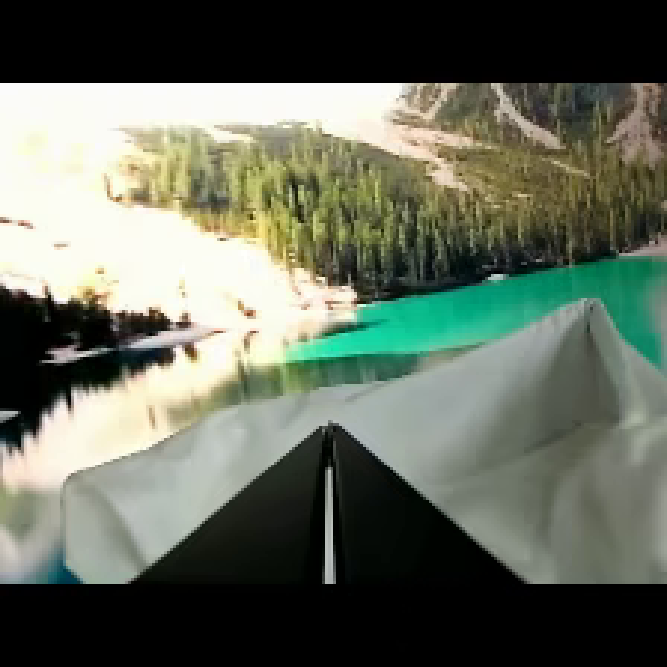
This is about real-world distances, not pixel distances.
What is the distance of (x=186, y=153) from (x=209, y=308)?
0.277 ft

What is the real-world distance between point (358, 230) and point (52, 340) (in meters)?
0.182

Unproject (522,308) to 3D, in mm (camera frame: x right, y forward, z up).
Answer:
(138, 465, 24)

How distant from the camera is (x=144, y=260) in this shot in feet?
1.248

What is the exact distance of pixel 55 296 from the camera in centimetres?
36.6

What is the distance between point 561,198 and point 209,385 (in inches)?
10.25

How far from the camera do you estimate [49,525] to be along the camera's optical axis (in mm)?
374

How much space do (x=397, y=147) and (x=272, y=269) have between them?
0.351 feet

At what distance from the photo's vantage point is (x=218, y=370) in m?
0.399

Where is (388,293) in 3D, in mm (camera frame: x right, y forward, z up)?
(47, 432, 31)

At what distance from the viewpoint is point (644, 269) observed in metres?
0.498

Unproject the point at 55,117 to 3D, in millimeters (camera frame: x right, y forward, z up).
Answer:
(-128, 358, 114)

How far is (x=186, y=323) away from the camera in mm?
391

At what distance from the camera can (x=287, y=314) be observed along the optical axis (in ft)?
1.347

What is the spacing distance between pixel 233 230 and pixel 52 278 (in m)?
0.099

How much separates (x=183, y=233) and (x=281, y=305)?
6.8cm

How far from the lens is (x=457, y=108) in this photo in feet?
1.437

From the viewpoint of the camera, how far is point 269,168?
401 mm
